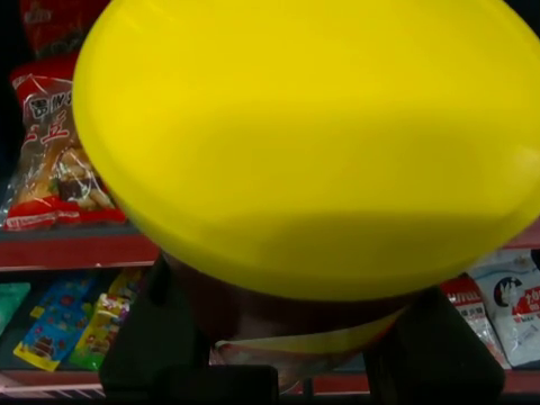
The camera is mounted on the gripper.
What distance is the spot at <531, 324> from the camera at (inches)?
26.4 inches from the camera.
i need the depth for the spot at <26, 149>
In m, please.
The spot at <26, 149> sits about 0.447 meters away.
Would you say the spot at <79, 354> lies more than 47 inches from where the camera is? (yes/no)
No
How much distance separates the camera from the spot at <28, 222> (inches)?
It's roughly 16.7 inches from the lens.
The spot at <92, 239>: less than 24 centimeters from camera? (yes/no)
No
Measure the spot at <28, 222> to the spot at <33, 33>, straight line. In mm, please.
Best guess: 292 millimeters.
